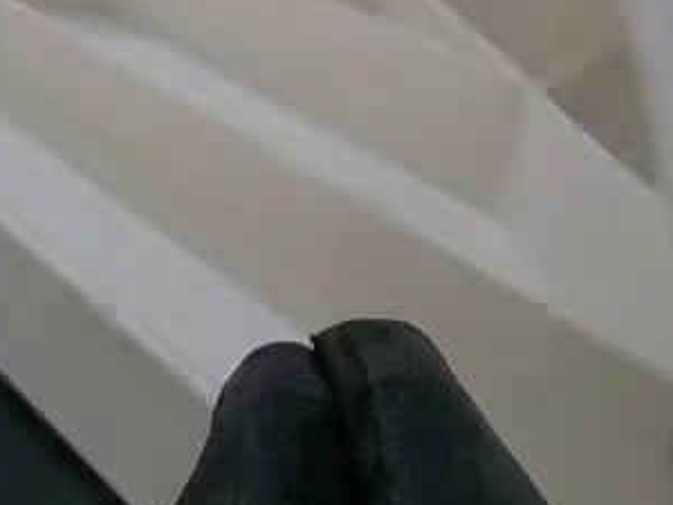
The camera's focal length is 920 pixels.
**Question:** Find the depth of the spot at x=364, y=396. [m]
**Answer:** 0.077 meters.

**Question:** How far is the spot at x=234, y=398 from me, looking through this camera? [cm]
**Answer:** 8.0 centimeters.

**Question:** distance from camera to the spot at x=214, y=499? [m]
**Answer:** 0.068 meters.

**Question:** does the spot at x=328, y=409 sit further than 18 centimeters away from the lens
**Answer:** No.

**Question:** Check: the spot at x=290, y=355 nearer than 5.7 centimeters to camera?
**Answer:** No.

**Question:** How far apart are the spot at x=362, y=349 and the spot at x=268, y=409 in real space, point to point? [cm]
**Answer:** 1.3 centimeters.

